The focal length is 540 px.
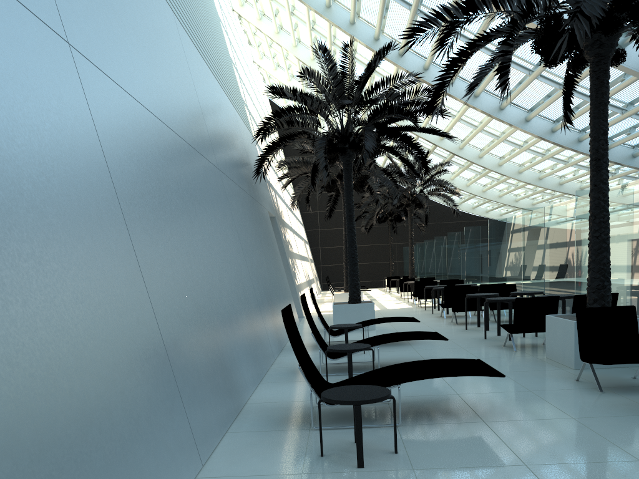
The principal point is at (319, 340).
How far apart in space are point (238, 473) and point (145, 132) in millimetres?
3377

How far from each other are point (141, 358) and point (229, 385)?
2158mm

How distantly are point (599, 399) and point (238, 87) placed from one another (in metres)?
14.7

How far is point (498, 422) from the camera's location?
5066mm

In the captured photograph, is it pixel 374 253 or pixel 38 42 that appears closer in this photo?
pixel 38 42

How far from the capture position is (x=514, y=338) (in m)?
10.3

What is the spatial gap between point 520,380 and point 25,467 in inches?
230

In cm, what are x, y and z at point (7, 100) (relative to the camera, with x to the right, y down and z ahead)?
(-164, -126, 286)

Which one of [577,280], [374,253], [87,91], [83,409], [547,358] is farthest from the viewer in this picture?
[374,253]

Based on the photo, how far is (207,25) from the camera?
12.9 m

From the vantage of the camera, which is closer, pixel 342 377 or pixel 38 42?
pixel 38 42

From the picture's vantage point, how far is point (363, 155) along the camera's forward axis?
36.3 feet

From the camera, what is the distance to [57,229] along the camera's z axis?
9.89 feet

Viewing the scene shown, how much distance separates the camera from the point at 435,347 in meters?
9.83

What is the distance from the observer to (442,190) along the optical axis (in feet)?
81.6

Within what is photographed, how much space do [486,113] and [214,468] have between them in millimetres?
17813

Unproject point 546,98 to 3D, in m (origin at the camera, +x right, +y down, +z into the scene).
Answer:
(7.04, -7.49, 16.84)

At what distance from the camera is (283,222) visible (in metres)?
19.7

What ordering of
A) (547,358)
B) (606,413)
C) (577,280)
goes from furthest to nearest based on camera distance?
(577,280), (547,358), (606,413)

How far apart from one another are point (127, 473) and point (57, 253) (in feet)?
4.16

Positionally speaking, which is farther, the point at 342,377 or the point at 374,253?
the point at 374,253

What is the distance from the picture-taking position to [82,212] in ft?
11.1

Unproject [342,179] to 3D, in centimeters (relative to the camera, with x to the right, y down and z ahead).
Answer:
(76, -534, 1807)
